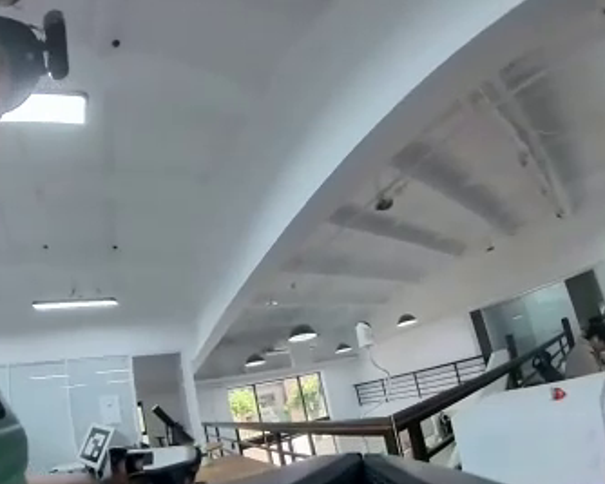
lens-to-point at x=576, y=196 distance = 379 centimetres
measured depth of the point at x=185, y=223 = 406 centimetres
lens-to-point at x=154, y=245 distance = 436 centimetres
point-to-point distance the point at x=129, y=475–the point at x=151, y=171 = 343 centimetres
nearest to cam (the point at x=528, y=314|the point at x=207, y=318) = The point at x=207, y=318
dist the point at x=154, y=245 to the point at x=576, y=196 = 750 centimetres
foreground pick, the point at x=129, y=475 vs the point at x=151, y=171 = The point at x=129, y=475
